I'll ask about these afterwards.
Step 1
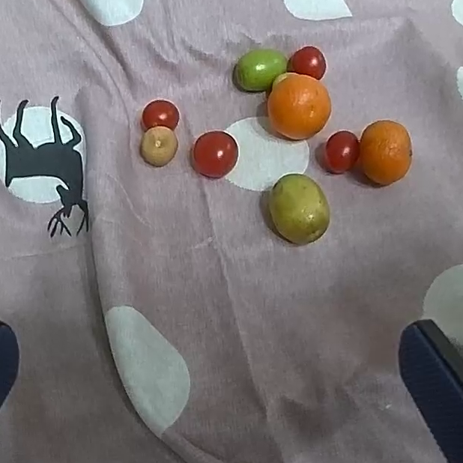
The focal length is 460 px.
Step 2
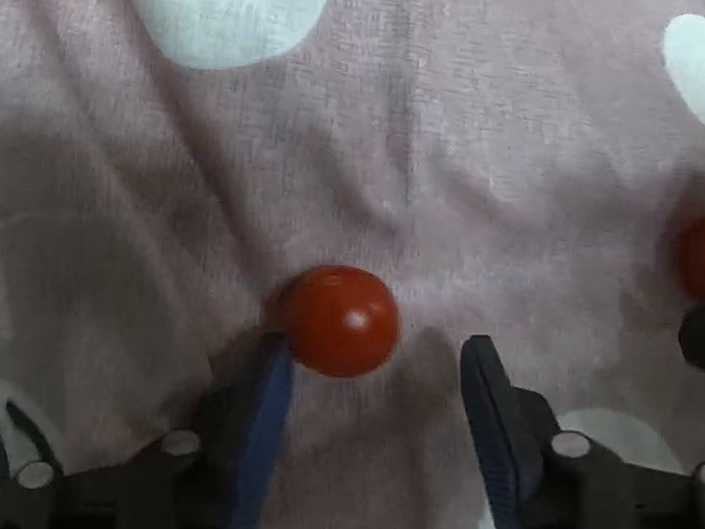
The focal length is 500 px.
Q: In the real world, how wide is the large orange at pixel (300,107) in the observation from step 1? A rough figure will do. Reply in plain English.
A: roughly 46mm
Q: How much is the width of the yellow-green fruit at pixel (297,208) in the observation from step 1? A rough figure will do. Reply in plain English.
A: 36mm wide.
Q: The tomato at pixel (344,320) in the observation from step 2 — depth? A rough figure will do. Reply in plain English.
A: Depth: 108mm.
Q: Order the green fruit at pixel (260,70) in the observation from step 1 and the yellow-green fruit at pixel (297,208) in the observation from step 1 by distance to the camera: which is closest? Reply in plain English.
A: The yellow-green fruit is closer.
